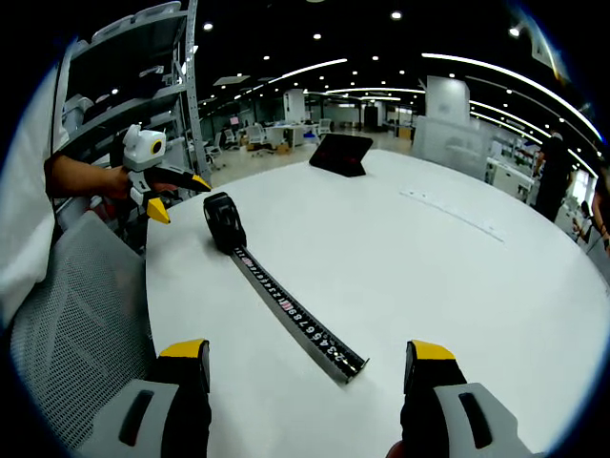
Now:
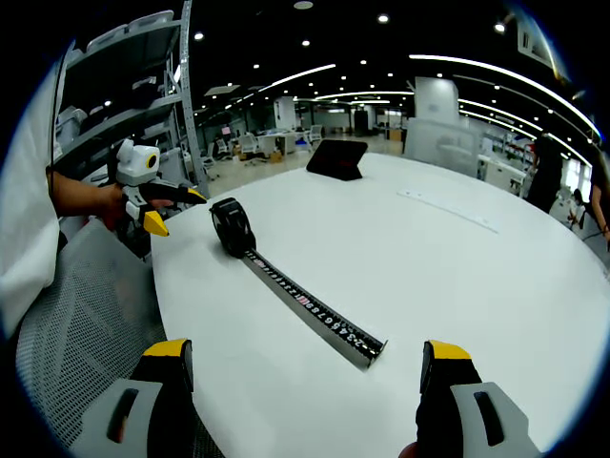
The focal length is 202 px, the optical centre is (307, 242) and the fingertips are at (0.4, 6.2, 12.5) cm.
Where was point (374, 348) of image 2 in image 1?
[354, 365]
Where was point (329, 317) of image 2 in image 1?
[311, 326]
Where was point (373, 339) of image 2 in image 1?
[354, 354]
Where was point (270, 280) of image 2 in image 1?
[255, 280]
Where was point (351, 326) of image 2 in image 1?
[332, 338]
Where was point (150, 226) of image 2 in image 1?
[152, 213]
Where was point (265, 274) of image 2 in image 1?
[251, 274]
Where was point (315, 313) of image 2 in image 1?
[297, 320]
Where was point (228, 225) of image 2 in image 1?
[217, 221]
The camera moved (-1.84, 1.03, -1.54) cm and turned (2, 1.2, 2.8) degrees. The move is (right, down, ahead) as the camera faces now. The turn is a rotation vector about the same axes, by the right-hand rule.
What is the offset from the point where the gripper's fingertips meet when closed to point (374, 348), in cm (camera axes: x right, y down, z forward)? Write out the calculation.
In image 1: (354, 365)
Lens distortion: too large to triangulate
Estimated depth ~ 15.7 cm
Right of the camera ~ 6.0 cm
Down from the camera ~ 9.6 cm
From the fingertips = (right, down, depth) - fingertips = (6.0, 9.6, 15.7) - (0.4, 6.2, 12.5) = (5.6, 3.4, 3.2) cm
Between the fingers? no
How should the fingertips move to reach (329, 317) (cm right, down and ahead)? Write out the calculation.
In image 1: (311, 326)
Lens distortion: small
Corrected for the turn = (311, 326) rotated by (-2, -1.2, -2.8) degrees = (311, 334)
Parallax in x = 311 - 329 = -18 px
Pixels from centre = 311 - 307 = 4 px
Depth = (focal length * move right - pixels from centre * move ahead) / parallax = (202 * (-1.84) - 4 * (-1.54)) / (-18) = (-371.68 - (-6.16)) / (-18) = -365.52 / (-18) = 20.3 cm
Right of the camera ~ 2.3 cm
Down from the camera ~ 8.0 cm
From the fingertips = (right, down, depth) - fingertips = (2.3, 8.0, 20.3) - (0.4, 6.2, 12.5) = (1.9, 1.8, 7.8) cm
Between the fingers? no
